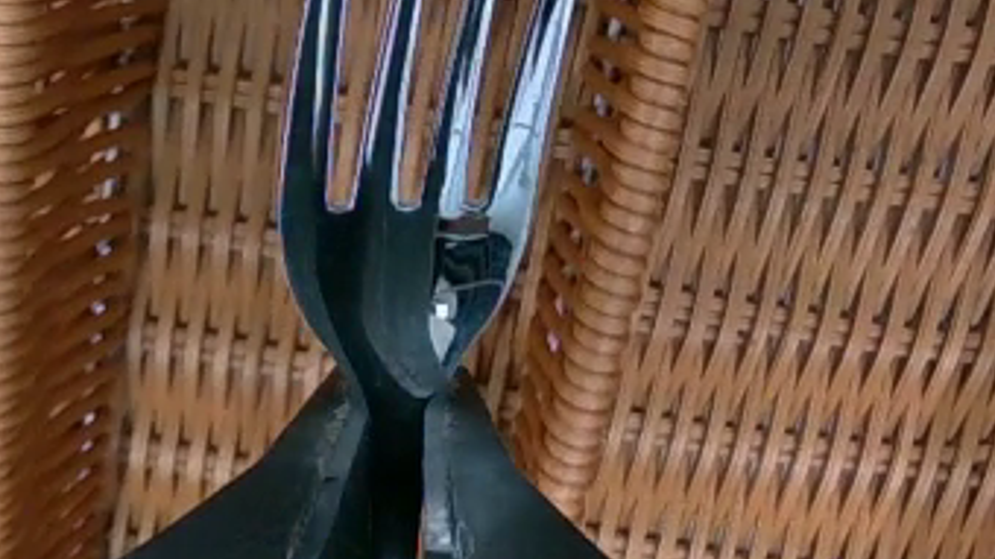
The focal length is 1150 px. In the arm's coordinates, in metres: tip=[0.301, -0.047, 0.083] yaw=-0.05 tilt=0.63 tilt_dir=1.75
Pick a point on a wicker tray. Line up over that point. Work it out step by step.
Wicker tray: pixel (937, 285)
Where the gripper would land: (473, 264)
Gap right in the image ≈ 0.082 m
Gap up in the image ≈ -0.001 m
Image right, in the arm's axes = (cos(yaw), sin(yaw)) = (cos(-0.05), sin(-0.05)) = (0.999, -0.050)
Image up, in the arm's axes = (-sin(yaw), cos(yaw)) = (0.050, 0.999)
Move = gap right · image right + gap up · image up = 0.082 · (0.999, -0.050) + (-0.001) · (0.050, 0.999) = (0.082, -0.005) m
Target = tip + move = (0.301, -0.047) + (0.082, -0.005) = (0.383, -0.052) m
Distance to move = √(0.082² + (-0.005)²) = 0.082 m
Lined up already (within 0.02 m)? 0.082 ≥ 0.02, so no
